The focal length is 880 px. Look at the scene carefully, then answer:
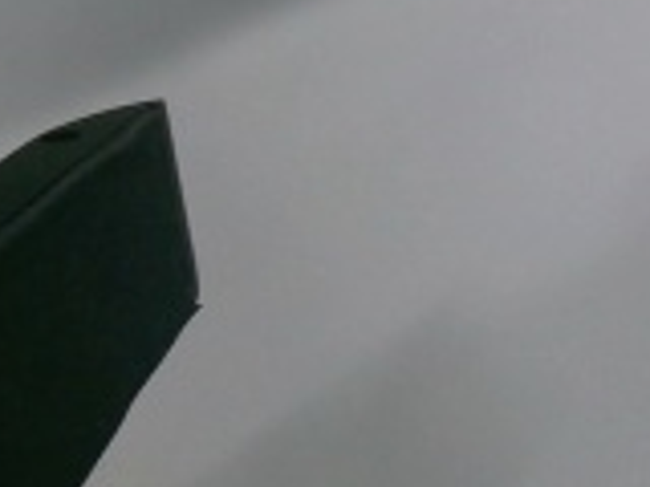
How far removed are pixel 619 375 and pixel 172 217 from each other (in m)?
0.08

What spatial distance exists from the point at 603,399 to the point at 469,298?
28mm

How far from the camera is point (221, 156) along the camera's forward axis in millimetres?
165

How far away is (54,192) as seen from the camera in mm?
80

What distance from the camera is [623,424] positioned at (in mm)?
138

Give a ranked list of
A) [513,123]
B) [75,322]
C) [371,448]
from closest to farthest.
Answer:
[75,322] → [371,448] → [513,123]

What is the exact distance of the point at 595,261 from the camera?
0.494 feet

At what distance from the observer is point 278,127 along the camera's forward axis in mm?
167

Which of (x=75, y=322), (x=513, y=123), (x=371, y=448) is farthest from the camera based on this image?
(x=513, y=123)

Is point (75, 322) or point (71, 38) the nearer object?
point (75, 322)

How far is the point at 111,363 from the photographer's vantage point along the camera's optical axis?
0.09 metres

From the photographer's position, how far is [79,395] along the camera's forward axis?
8.4 cm

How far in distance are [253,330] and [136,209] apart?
6.2 centimetres

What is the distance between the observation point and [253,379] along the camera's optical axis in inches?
5.76

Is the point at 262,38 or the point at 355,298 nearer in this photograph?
the point at 355,298

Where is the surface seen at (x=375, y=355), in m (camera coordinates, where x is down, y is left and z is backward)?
(0.018, -0.009, -0.146)

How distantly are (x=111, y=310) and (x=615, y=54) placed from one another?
0.12m

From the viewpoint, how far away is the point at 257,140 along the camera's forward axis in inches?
6.55

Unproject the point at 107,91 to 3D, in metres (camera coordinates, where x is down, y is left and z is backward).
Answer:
(-0.028, 0.038, -0.173)

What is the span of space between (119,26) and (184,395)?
75 mm

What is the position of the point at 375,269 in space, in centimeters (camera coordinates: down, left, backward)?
(0.4, -0.9, -15.3)

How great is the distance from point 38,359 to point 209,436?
68 millimetres

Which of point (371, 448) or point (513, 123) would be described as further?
point (513, 123)
